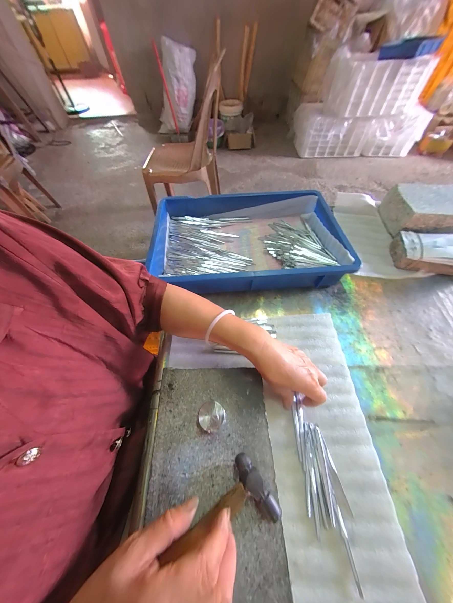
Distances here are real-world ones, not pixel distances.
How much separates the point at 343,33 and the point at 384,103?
2.031 feet

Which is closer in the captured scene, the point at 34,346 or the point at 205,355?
the point at 34,346

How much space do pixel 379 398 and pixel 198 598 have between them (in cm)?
33.6

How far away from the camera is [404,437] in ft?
0.973

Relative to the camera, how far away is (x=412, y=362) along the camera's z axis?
35.5cm

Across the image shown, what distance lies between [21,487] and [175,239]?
48.3cm

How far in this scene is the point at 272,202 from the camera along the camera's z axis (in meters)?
0.543

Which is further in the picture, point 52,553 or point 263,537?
point 263,537

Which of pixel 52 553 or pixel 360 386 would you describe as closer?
pixel 52 553

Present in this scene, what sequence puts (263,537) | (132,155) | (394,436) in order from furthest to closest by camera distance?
(132,155)
(394,436)
(263,537)

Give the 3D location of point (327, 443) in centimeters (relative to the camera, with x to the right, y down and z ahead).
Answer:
(15.0, 21.1, 29.0)

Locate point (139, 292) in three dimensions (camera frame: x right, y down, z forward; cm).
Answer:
(-11.8, -1.2, 26.5)

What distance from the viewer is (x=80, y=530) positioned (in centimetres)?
17.6

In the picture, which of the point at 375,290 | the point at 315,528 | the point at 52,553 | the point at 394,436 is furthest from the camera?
the point at 375,290

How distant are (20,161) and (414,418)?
2.256 m

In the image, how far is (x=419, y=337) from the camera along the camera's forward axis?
38.2 centimetres

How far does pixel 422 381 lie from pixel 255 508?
0.339 meters

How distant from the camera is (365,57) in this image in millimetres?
1625

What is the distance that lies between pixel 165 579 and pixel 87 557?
0.127 meters

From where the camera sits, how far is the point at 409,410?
0.313 m

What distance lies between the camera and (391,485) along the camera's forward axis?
269mm

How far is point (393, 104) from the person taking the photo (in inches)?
63.87

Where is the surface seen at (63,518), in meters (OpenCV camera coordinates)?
(-0.140, 0.187, 0.169)
